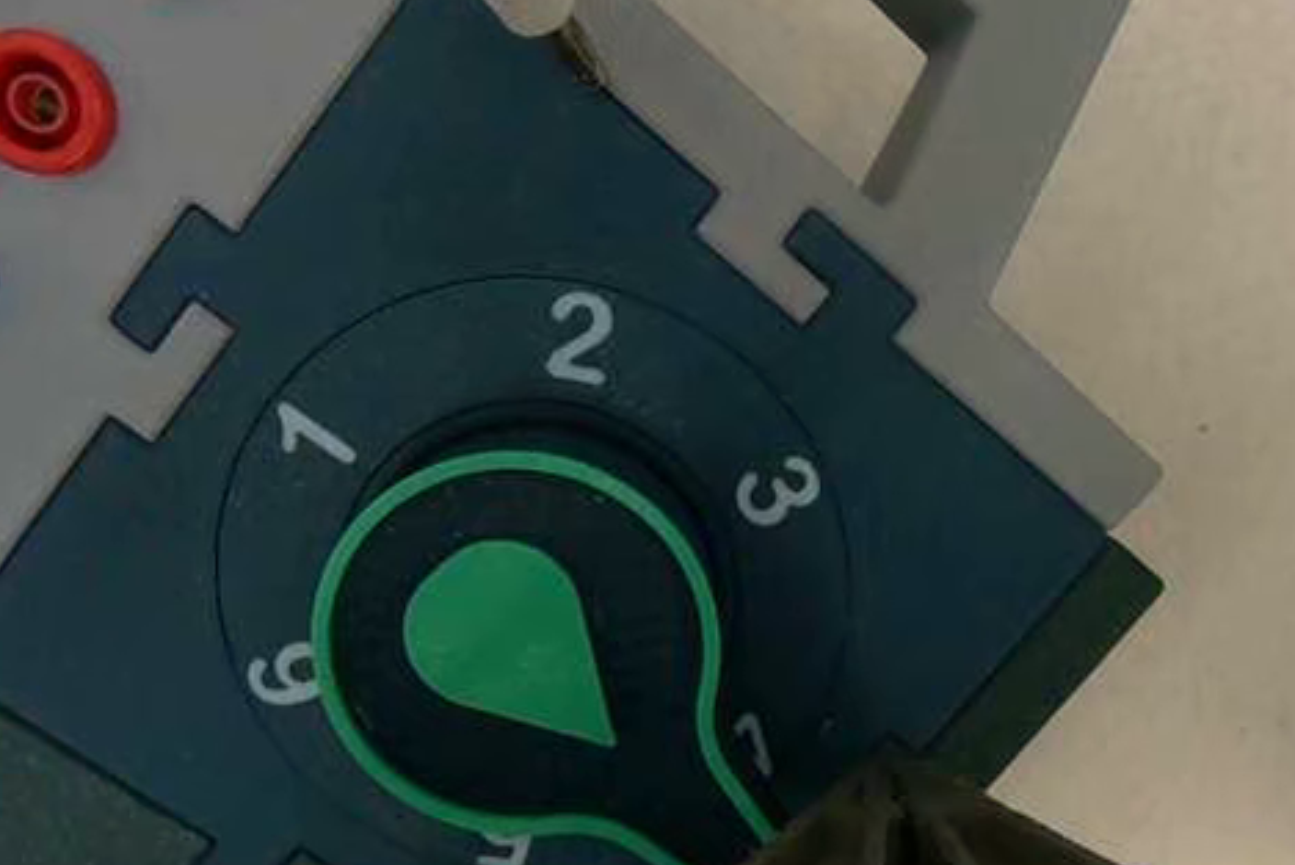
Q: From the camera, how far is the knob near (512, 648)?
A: 0.125 metres
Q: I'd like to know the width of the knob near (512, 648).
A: 0.042 metres
